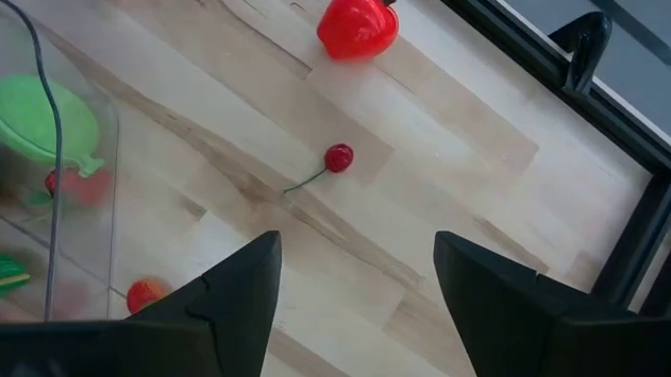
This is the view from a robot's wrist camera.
Operator: For my depth test, please say which of the cherry at (336, 157) and the spot at (465, 258) is the farther object.
Robot: My answer is the cherry at (336, 157).
Operator: For my depth test, please say which of the spot at (499, 185) and the spot at (220, 256) is the farther object.
Robot: My answer is the spot at (499, 185).
Operator: For my depth test, please say which of the spot at (657, 56) and the spot at (157, 142) is the farther object.
Robot: My answer is the spot at (657, 56).
